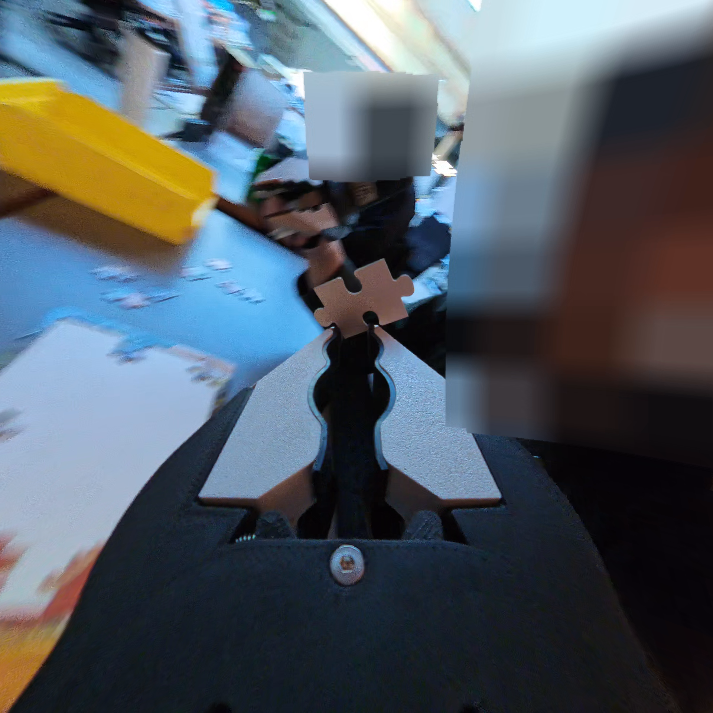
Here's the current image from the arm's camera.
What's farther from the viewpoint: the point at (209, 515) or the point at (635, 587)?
The point at (635, 587), I'd say.
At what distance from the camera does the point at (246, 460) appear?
Looks like 7.2 centimeters.
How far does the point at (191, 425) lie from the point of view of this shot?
Close to 35.6 centimeters.
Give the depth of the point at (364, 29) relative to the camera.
About 418.1 centimeters.
